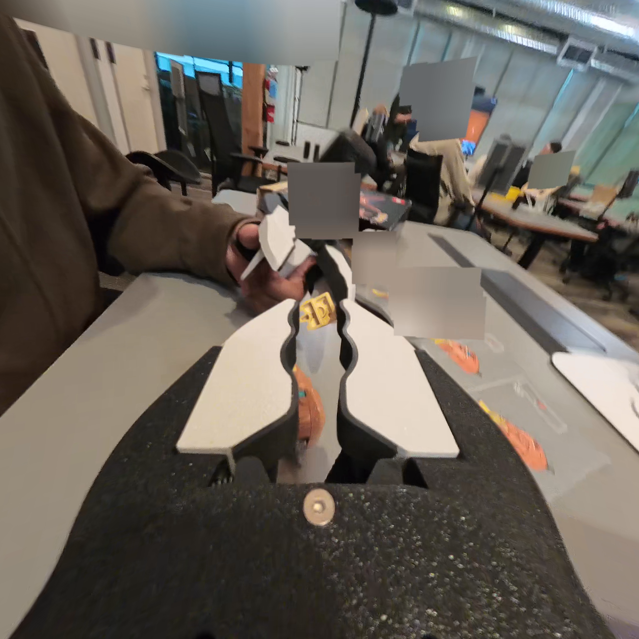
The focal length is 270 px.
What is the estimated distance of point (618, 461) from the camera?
25.8cm

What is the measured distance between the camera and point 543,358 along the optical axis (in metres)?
0.373

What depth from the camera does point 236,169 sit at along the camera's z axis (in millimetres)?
2015

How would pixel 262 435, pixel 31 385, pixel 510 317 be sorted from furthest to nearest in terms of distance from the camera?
pixel 510 317
pixel 31 385
pixel 262 435

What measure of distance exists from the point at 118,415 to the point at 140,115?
13.108 ft

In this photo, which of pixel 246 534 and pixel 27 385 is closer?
pixel 246 534

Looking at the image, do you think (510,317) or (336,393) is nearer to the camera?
(336,393)

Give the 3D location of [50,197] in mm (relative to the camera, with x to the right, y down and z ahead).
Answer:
(-257, -117, 256)

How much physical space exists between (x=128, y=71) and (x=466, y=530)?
407.1 centimetres

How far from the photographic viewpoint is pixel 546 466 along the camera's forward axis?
0.776ft

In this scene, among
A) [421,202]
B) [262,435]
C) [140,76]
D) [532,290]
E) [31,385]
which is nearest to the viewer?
[262,435]

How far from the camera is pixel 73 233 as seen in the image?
27.6 centimetres

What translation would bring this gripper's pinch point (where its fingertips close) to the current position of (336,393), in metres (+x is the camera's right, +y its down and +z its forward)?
(0.017, 0.080, 0.114)

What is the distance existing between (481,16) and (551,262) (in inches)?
162.76

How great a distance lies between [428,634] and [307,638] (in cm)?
1.7

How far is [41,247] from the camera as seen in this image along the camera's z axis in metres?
0.242

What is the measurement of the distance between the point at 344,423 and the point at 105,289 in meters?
0.386

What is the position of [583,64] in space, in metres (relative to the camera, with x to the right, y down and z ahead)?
(4.558, -4.415, 4.633)

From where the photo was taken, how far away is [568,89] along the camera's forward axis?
4923 millimetres

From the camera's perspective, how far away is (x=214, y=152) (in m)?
1.933

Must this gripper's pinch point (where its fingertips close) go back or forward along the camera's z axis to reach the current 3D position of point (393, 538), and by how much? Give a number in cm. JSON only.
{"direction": "back", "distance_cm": 9.8}

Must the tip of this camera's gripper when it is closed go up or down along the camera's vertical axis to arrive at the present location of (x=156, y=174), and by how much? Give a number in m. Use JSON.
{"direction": "up", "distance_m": 0.236}

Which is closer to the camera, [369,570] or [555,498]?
[369,570]

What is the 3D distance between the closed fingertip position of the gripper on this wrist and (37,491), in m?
0.202

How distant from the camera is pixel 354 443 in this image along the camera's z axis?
0.072m

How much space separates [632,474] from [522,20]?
6984mm

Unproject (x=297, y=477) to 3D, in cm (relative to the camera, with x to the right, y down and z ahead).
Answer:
(-1.6, 11.4, 19.3)
